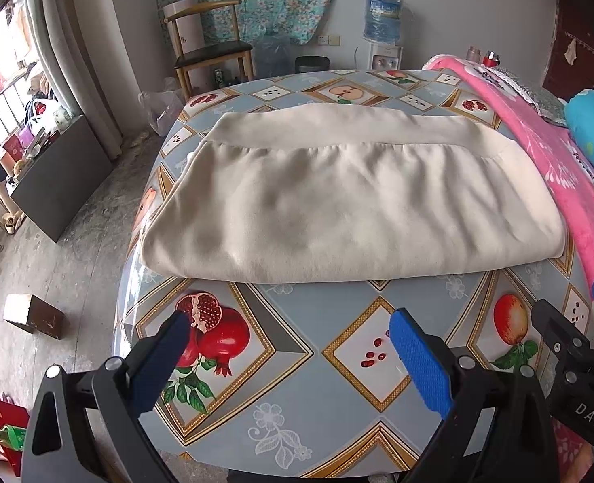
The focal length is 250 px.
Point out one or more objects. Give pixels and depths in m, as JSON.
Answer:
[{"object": "glossy fruit-print tablecloth", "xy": [289, 391], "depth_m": 0.160}]

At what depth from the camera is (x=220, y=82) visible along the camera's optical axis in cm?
150.6

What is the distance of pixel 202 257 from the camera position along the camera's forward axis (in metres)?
0.196

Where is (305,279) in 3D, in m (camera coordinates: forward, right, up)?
(0.194, 0.007, -0.030)

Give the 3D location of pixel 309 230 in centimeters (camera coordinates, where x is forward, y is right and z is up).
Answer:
(21.2, 1.1, 1.0)

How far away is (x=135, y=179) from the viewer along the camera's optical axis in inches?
41.16

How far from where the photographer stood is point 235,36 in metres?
1.102

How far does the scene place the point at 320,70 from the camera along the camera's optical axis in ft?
4.435

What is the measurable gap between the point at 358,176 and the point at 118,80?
1653mm

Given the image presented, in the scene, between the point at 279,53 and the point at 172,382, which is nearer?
the point at 172,382

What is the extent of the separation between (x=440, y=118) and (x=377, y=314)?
0.314m

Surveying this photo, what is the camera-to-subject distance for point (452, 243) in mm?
186

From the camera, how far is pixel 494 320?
0.575 ft

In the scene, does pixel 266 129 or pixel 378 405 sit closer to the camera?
pixel 378 405

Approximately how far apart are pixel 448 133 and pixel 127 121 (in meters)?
1.775

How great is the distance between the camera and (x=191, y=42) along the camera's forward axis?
44.94 inches

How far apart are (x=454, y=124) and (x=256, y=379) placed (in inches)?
16.38

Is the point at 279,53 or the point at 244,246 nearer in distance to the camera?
the point at 244,246
